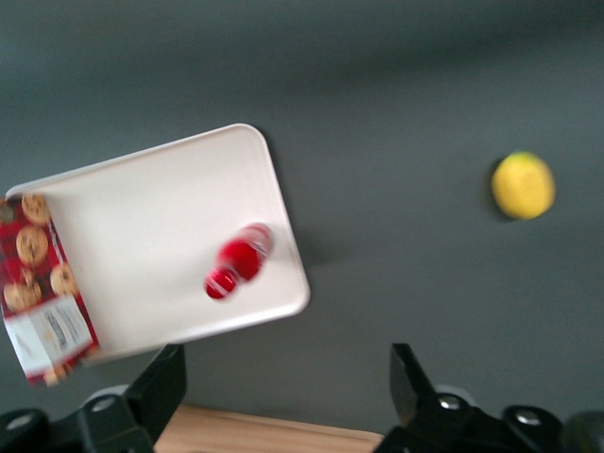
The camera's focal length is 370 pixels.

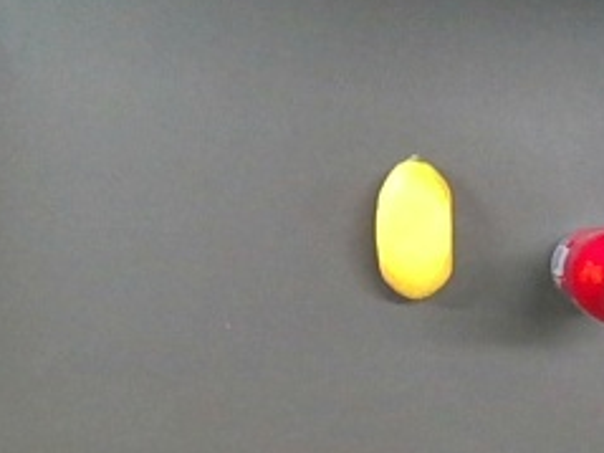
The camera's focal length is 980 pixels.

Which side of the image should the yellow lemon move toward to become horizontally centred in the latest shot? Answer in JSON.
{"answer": "left"}
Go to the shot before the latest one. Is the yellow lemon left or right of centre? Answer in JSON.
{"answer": "right"}
